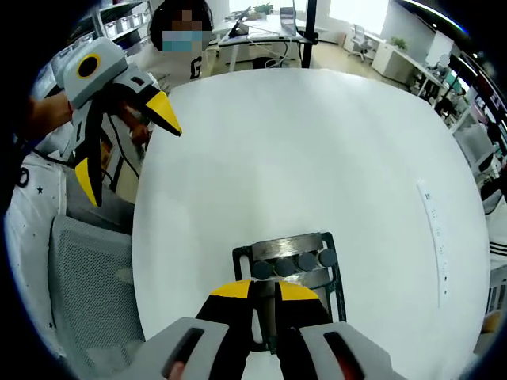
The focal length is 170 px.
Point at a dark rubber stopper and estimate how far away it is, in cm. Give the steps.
Location: (261, 268)
Edge pixels: (252, 270), (272, 270)
Apparent span = 272 − 252 = 20 px
True span ≈ 1.9 cm
Distance = focal length × true span / apparent span = 170 × 1.9 / 20 = 16.1 cm
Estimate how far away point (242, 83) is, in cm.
37.2
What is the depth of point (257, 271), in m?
0.152
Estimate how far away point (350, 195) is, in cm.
24.4
